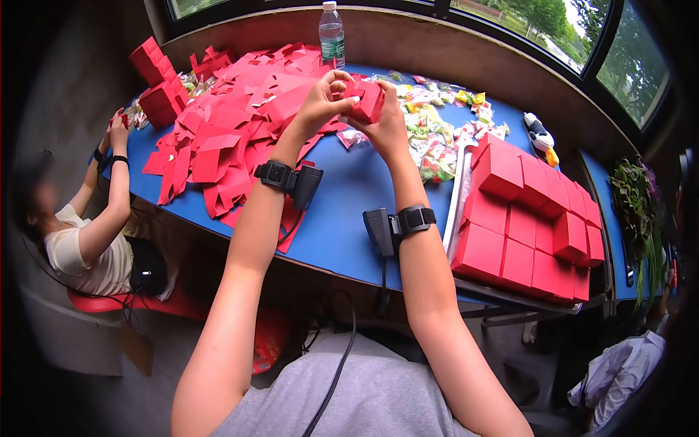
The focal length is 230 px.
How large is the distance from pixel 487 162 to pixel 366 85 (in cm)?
23.3

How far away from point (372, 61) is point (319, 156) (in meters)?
0.44

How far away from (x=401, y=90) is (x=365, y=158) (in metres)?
0.23

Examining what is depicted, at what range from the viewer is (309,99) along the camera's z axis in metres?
0.31

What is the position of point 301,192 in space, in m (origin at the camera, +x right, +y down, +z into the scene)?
(-0.075, -0.023, 0.325)

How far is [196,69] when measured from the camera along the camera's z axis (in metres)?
0.53

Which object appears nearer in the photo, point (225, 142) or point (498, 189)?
point (498, 189)

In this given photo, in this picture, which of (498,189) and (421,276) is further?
(498,189)

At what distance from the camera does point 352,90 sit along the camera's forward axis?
13.02 inches

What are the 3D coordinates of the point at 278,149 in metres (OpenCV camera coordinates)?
(-0.108, -0.085, 0.309)

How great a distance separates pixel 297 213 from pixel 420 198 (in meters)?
0.19

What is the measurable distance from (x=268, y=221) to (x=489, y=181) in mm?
340

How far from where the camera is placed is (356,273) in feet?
1.06

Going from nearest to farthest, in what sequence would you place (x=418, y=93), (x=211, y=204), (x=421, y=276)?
(x=421, y=276)
(x=211, y=204)
(x=418, y=93)

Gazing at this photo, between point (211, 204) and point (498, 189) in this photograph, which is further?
point (211, 204)

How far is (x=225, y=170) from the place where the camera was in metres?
0.37

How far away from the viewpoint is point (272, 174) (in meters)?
0.30

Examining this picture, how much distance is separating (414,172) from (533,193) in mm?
213

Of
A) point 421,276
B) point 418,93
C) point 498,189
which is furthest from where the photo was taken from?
point 418,93

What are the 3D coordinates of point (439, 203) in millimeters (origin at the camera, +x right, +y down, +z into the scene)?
(157, -7, 386)

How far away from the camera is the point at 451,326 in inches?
9.04

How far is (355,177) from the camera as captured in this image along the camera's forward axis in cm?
40.1

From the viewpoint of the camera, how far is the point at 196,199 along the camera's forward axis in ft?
1.23
